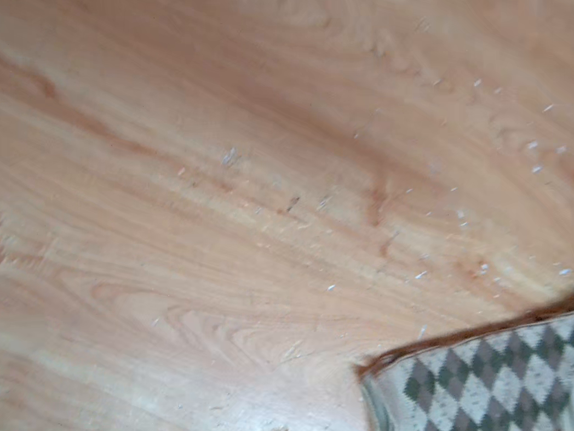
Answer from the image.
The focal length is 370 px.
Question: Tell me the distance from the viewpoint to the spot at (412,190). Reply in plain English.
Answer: The camera sees the spot at (412,190) at a depth of 25.9 cm.

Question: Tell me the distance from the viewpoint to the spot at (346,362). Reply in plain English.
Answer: The camera sees the spot at (346,362) at a depth of 24.7 cm.

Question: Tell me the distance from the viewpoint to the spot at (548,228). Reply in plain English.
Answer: The camera sees the spot at (548,228) at a depth of 26.4 cm.

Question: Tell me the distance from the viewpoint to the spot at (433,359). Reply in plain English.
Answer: The camera sees the spot at (433,359) at a depth of 24.0 cm.

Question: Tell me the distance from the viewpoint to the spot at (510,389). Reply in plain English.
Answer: The camera sees the spot at (510,389) at a depth of 24.1 cm.

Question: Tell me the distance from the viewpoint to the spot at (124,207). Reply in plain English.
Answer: The camera sees the spot at (124,207) at a depth of 24.8 cm.

